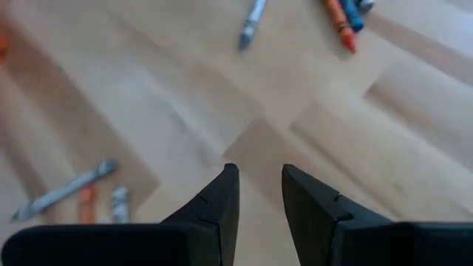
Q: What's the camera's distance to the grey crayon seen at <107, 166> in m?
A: 0.175 m.
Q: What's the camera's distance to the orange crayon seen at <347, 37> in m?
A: 0.162 m.
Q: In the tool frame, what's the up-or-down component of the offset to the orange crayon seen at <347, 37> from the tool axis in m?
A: Up 0.060 m.
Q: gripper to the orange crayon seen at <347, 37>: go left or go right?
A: Right.
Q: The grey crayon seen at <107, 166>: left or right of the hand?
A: Left.
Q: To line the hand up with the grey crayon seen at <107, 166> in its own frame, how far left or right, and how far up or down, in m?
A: Left 0.109 m / down 0.029 m.
